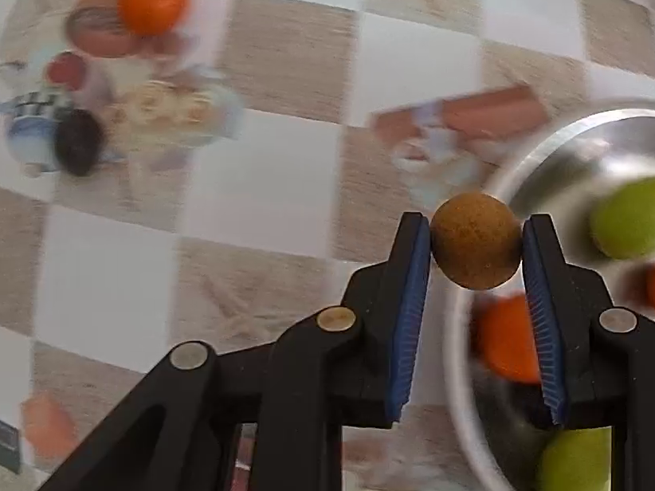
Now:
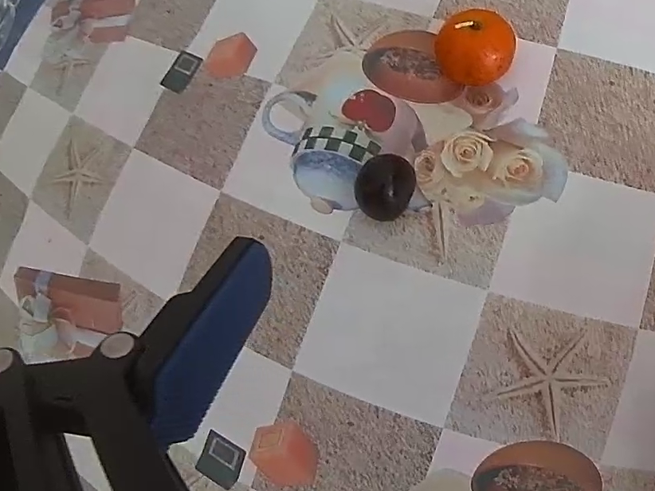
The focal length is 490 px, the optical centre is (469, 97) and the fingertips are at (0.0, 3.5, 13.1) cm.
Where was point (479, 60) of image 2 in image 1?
[151, 8]
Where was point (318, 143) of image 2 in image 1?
[26, 109]
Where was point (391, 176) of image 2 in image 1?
[77, 131]
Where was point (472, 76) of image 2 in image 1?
[149, 25]
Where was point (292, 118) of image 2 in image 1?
[6, 88]
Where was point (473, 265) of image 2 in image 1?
[163, 210]
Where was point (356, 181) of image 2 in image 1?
[54, 140]
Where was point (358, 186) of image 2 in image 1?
[55, 146]
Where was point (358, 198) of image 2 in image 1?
[57, 157]
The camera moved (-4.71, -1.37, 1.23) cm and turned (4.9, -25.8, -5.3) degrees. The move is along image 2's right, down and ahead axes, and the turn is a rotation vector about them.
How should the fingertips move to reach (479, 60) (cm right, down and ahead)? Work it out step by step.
Match in image 1: (151, 8)
Lens distortion: too large to triangulate
Depth by eye ≈ 21.0 cm
Right of the camera = (x - centre x) · depth / focal length = (479 - 469) · 21.0 / 490 = 0.4 cm
Down from the camera = (y - centre y) · depth / focal length = (60 - 97) · 21.0 / 490 = -1.6 cm
From the fingertips = (right, down, depth) - fingertips = (0.4, -1.6, 21.0) - (0.0, 3.5, 13.1) = (0.4, -5.1, 7.9) cm
Is that point where the fingertips would close? no
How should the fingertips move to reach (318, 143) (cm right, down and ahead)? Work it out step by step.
Match in image 1: (26, 109)
Lens distortion: too large to triangulate
Depth by eye ≈ 21.9 cm
Right of the camera ≈ -7.0 cm
Down from the camera ≈ 2.1 cm
From the fingertips = (right, down, depth) - fingertips = (-7.0, 2.1, 21.9) - (0.0, 3.5, 13.1) = (-7.0, -1.4, 8.8) cm
Is that point where the fingertips would close? no
